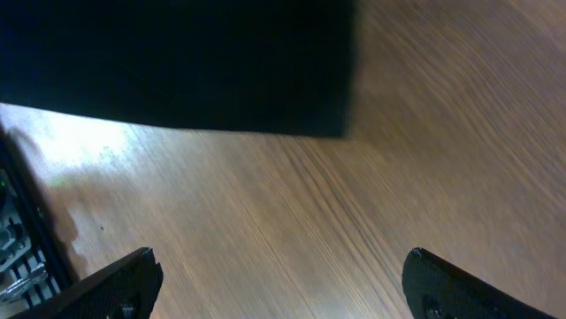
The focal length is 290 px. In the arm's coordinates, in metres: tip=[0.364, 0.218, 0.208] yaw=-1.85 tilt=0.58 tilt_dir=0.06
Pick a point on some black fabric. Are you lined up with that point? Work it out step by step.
Black fabric: pixel (215, 65)
Where the gripper would land: (324, 214)
Gap right in the picture ≈ -0.131 m
Gap up in the picture ≈ 0.178 m
Picture right, in the arm's axes = (cos(yaw), sin(yaw)) = (cos(-1.85), sin(-1.85)) = (-0.276, -0.961)
Picture up, in the arm's axes = (-sin(yaw), cos(yaw)) = (0.961, -0.276)
Move = gap right × picture right + gap up × picture up = -0.131 × (-0.276, -0.961) + 0.178 × (0.961, -0.276) = (0.207, 0.077) m
Goal = tip + move = (0.364, 0.218) + (0.207, 0.077) = (0.571, 0.295) m
Distance to move = √(0.207² + 0.077²) = 0.221 m
Lined up (within 0.02 m)? 0.221 ≥ 0.02, so no
